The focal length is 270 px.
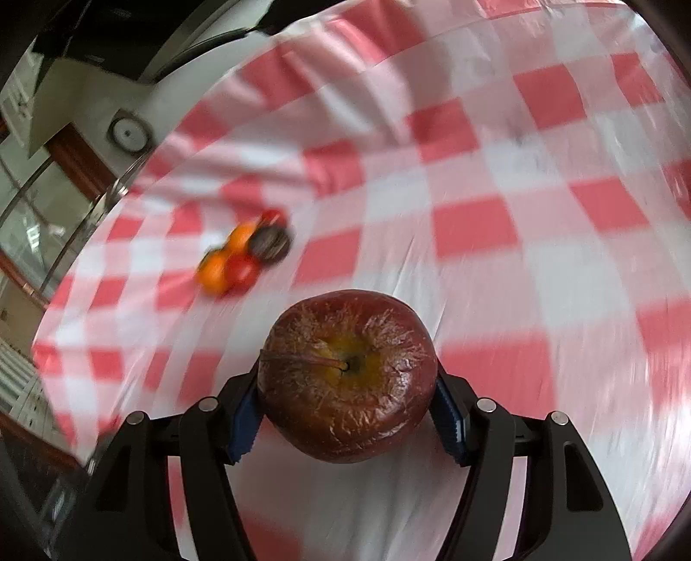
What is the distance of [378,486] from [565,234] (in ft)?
0.571

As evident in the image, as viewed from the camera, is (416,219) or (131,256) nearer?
(416,219)

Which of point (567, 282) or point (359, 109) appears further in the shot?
point (359, 109)

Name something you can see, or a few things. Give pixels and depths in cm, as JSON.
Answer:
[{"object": "wrinkled dark red apple", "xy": [348, 376], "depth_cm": 7.8}]

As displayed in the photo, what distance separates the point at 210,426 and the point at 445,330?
114mm

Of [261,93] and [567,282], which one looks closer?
[567,282]

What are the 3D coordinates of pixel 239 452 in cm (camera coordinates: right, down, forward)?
(-3.2, 5.0, 6.4)

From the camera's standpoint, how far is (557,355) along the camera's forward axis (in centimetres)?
9.2

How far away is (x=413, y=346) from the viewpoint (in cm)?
8.3

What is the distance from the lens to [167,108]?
68.2 cm

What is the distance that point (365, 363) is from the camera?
0.262 ft

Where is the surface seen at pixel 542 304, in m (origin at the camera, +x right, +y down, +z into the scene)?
(0.100, 0.010, 0.110)

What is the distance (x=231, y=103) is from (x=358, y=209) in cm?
16.8

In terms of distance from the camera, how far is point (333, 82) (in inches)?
6.82

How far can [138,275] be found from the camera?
10.87 inches

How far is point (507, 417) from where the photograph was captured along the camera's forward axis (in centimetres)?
6.3

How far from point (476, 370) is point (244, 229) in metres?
0.240

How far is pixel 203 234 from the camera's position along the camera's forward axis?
317 mm
